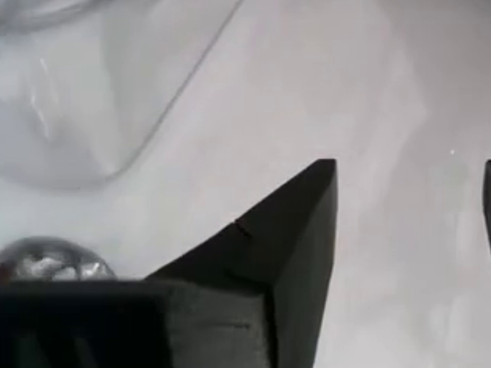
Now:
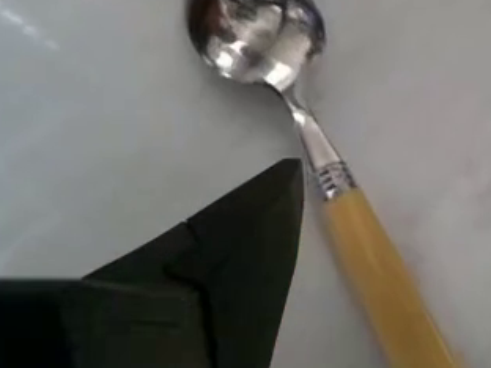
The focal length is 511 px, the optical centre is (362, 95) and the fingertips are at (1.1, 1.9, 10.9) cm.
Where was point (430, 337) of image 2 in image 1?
out of view
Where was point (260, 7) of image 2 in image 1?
[55, 272]
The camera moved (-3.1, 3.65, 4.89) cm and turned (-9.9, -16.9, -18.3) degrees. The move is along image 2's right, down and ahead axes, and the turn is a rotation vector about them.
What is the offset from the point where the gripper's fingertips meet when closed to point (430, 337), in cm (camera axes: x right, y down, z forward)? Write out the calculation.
In image 1: out of view, so can't triangulate
Depth ≈ 13.9 cm
Right of the camera = (x − centre x) × depth ÷ focal length = (430 − 362) × 13.9 ÷ 511 = 1.8 cm
Down from the camera = (y − centre y) × depth ÷ focal length = (337 − 95) × 13.9 ÷ 511 = 6.6 cm
Offset = (right, down, depth) − fingertips = (1.8, 6.6, 13.9) − (1.1, 1.9, 10.9) = (0.7, 4.7, 3.0) cm
Would the fingertips close on that exact spot? no
